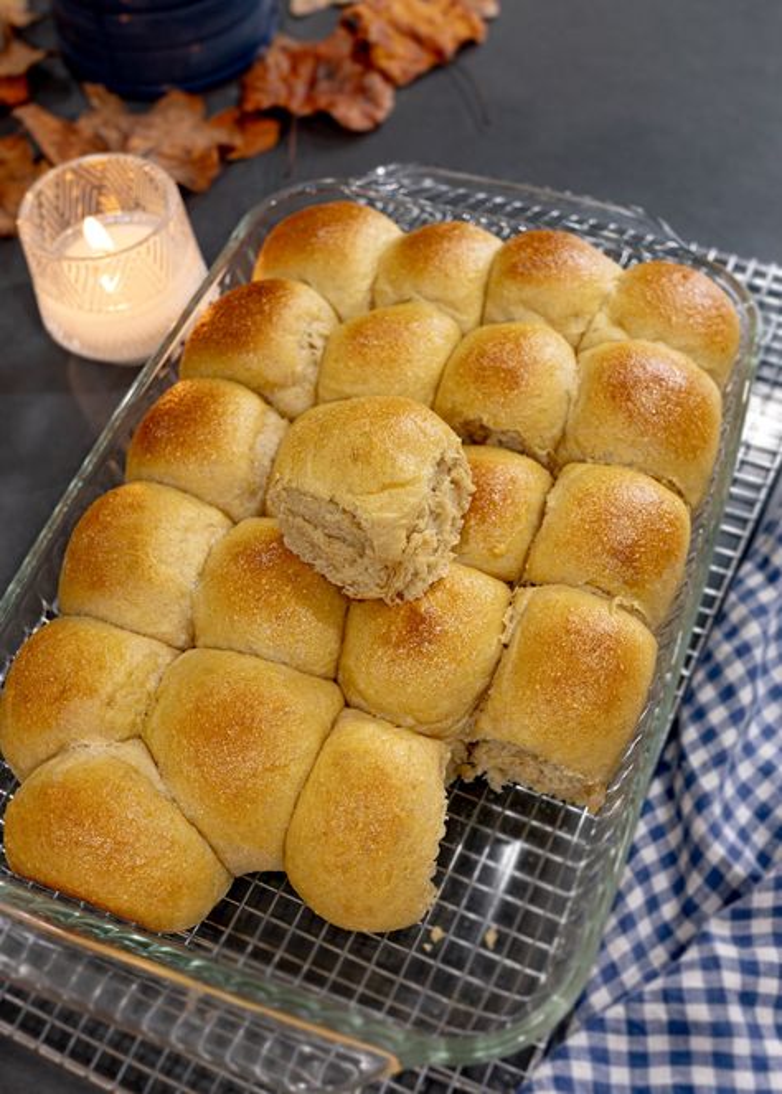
- open gripper how much for the glass votive holder at (x=109, y=254)? [millimeters]
- Around 75 mm.
- I'd like to know which is nearer the camera: the brown leaf at (x=319, y=81) or the glass votive holder at (x=109, y=254).
- The glass votive holder.
- Measure how far the brown leaf at (x=319, y=81) and the whole wheat roll at (x=240, y=748) are from each other. [millimeters]
- Around 422 mm.
- Can you estimate how wide the whole wheat roll at (x=240, y=748) actually is? [millimeters]
- Around 79 mm.
